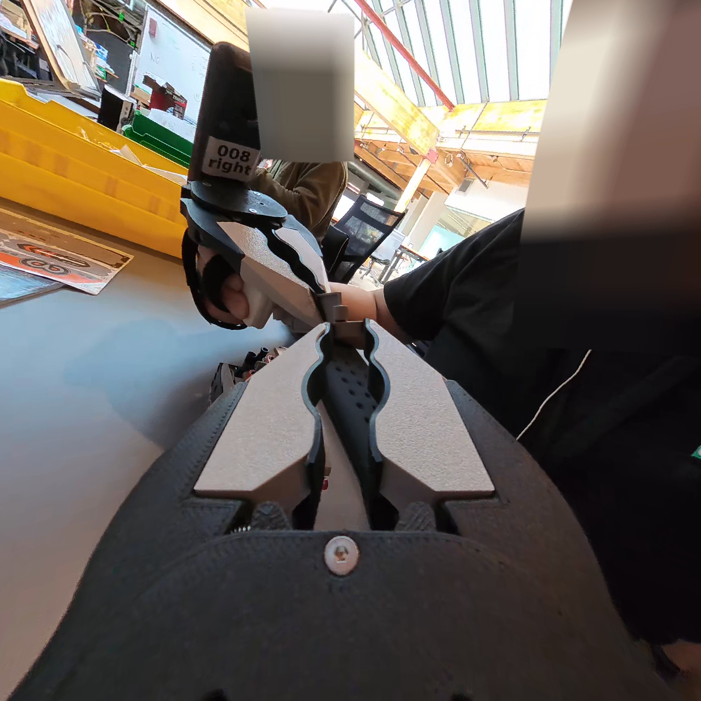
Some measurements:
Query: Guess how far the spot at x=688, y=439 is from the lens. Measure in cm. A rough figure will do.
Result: Approximately 20 cm
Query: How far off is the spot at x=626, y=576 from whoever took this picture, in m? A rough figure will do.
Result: Approximately 0.22 m
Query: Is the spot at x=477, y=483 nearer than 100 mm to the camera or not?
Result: Yes
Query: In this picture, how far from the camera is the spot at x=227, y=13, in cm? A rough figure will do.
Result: Approximately 457 cm
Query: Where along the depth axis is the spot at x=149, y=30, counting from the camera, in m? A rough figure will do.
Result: Approximately 2.57 m
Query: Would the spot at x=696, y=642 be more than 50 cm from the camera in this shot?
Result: No
